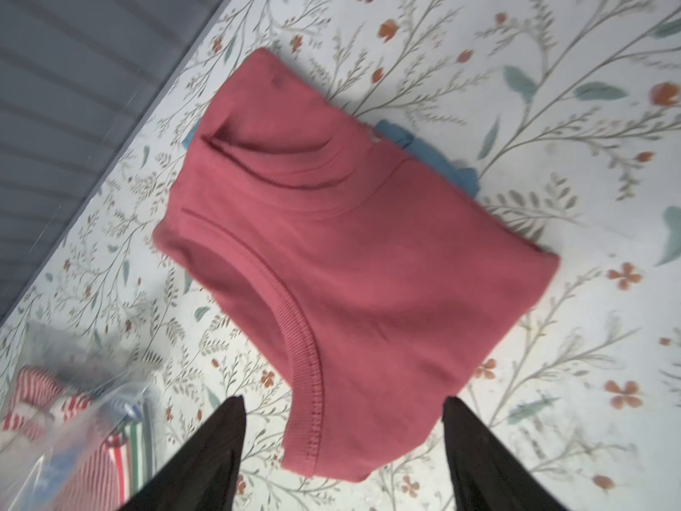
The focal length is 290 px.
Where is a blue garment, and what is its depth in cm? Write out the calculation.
Pixel: (435, 155)
Edge pixels: (381, 119), (479, 188)
Apparent size = sqrt((479 - 381)^2 + (188 - 119)^2) = 120 px
Real size ≈ 8.5 cm
Depth = focal length * real size / apparent size = 290 * 8.5 / 120 = 20.5 cm
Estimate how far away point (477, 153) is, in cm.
18.3
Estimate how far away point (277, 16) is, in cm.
26.9
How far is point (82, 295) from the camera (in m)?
0.39
